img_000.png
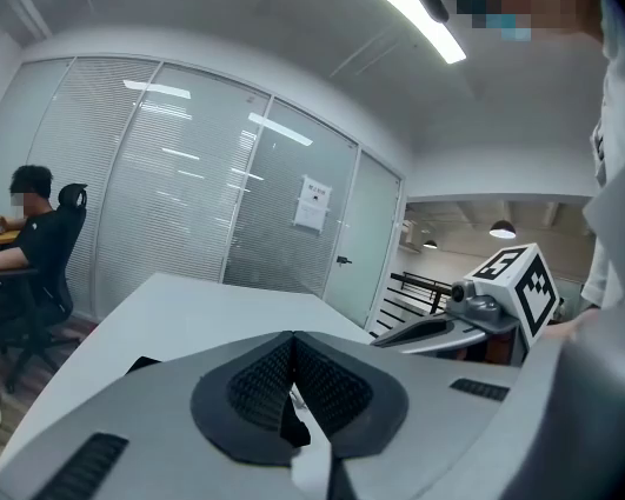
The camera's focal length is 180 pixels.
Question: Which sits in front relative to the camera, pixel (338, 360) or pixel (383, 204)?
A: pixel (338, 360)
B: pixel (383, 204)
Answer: A: pixel (338, 360)

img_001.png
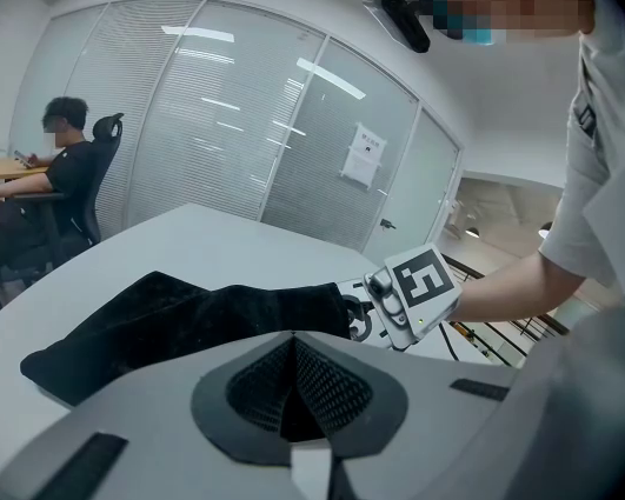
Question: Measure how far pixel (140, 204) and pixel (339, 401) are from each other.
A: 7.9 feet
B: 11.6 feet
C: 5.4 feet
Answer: C: 5.4 feet

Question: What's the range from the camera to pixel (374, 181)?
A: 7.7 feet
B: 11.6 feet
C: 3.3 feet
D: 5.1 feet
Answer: D: 5.1 feet

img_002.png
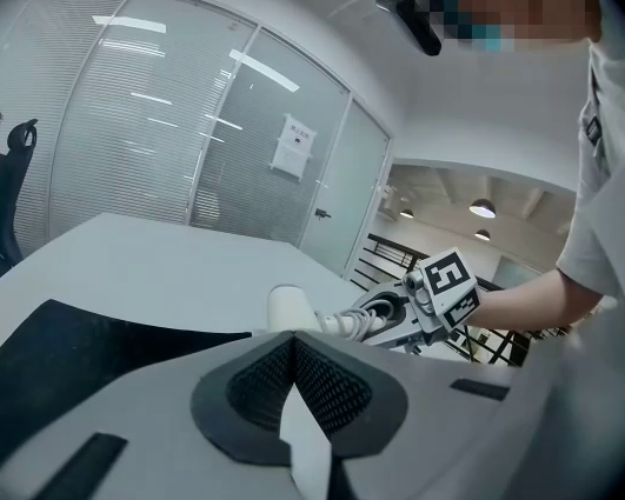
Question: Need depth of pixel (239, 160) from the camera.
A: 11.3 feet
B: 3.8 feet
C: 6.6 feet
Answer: B: 3.8 feet

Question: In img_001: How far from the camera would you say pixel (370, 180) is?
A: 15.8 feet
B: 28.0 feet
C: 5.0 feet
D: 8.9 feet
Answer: C: 5.0 feet

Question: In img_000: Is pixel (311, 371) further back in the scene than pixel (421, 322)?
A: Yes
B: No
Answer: B: No

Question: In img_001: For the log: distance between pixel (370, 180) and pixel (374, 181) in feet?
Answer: 0.2 feet

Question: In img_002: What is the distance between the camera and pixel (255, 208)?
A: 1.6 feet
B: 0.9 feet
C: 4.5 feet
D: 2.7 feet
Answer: C: 4.5 feet

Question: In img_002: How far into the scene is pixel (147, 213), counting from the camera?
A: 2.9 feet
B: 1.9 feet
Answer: A: 2.9 feet

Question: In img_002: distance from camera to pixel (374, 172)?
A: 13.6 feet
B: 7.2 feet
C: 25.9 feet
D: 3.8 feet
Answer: B: 7.2 feet

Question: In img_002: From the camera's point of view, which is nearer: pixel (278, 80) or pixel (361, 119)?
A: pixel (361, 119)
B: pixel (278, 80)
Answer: B: pixel (278, 80)

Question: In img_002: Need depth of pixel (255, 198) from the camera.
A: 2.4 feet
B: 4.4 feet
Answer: B: 4.4 feet

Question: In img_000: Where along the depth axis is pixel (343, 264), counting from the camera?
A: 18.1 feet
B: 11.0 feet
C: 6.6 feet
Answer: C: 6.6 feet

